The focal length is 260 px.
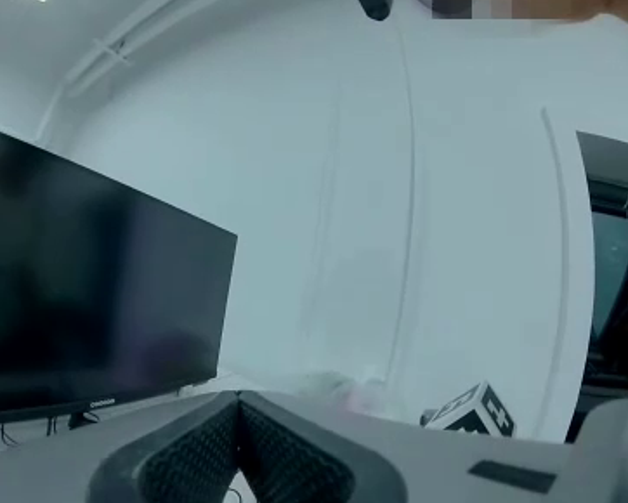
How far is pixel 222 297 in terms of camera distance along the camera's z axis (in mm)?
589

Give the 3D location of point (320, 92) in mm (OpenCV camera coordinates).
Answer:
(56, -721, 1124)

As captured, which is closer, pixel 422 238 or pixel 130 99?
pixel 422 238

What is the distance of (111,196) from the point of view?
0.306 metres

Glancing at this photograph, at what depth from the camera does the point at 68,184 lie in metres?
0.240

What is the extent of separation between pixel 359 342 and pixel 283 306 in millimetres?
306

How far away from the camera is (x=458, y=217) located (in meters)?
0.851

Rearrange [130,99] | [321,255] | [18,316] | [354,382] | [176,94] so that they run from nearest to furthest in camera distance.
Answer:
[18,316]
[354,382]
[321,255]
[176,94]
[130,99]

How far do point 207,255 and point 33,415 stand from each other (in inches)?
16.91

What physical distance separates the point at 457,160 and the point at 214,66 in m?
1.535

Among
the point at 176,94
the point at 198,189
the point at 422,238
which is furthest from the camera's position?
the point at 176,94

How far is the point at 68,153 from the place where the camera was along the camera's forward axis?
2.111 meters

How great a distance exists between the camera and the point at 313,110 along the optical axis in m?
1.115

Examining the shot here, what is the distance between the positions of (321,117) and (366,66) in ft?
1.056

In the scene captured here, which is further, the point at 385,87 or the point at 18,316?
the point at 385,87

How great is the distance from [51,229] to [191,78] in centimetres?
181.4

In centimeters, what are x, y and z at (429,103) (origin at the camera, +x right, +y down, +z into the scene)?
(46.5, -56.2, 95.6)

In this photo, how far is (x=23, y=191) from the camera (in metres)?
0.184

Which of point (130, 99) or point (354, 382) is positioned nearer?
point (354, 382)

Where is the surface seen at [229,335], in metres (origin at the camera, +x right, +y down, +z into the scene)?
(-0.339, 0.354, 1.015)

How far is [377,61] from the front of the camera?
1.062 meters

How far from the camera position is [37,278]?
205mm

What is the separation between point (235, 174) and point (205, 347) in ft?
2.918
